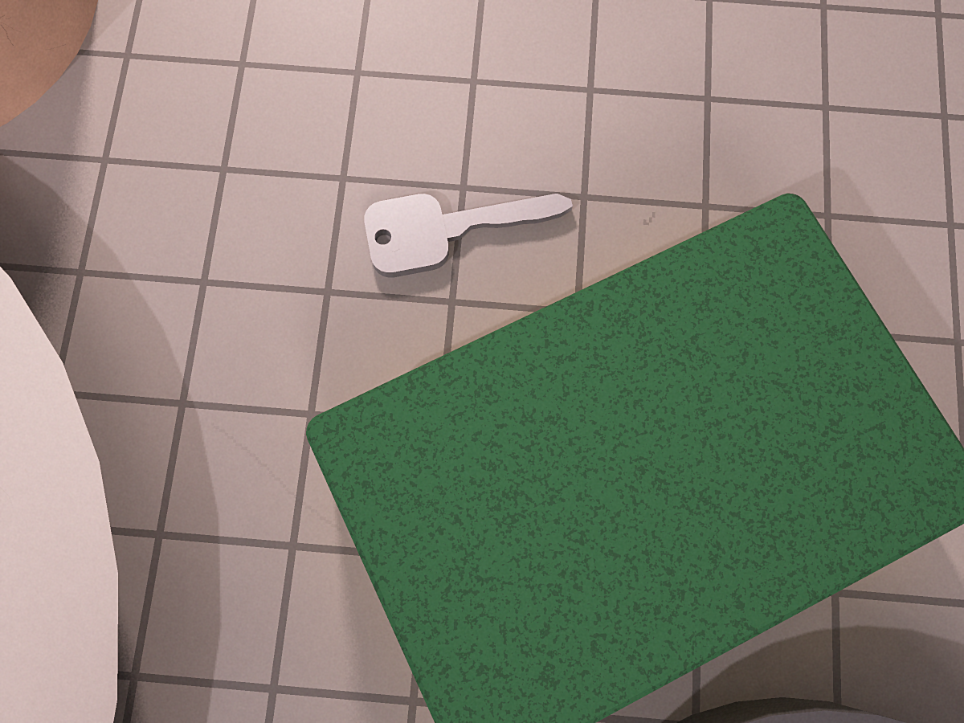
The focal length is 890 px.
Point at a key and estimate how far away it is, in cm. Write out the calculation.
Location: (435, 230)
Endpoints: (368, 242), (571, 204)
Span in pixels = √((571 − 368)² + (242 − 204)²) = 207 px
Real span ≈ 5.0 cm
Distance from the camera = focal length × real span ÷ span in pixels = 890 × 5.0 ÷ 207 = 21.5 cm
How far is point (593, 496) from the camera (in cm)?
16.9
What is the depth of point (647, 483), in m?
0.170
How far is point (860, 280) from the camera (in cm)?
21.2
